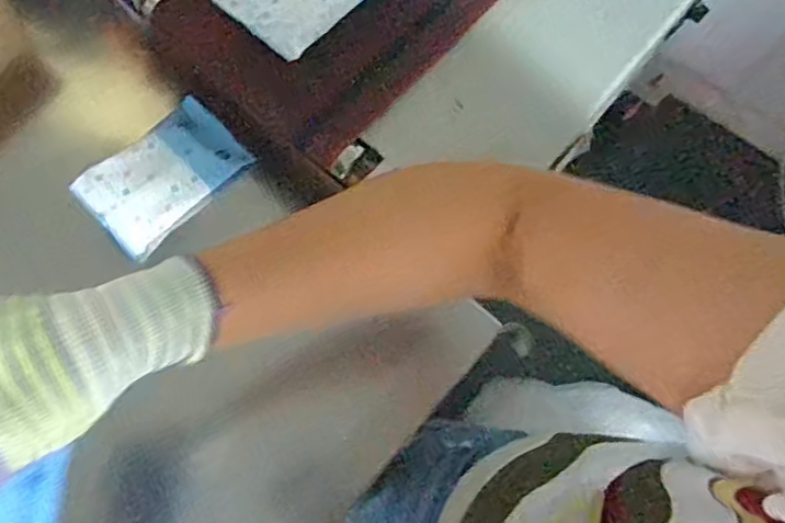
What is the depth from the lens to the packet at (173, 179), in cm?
54.6
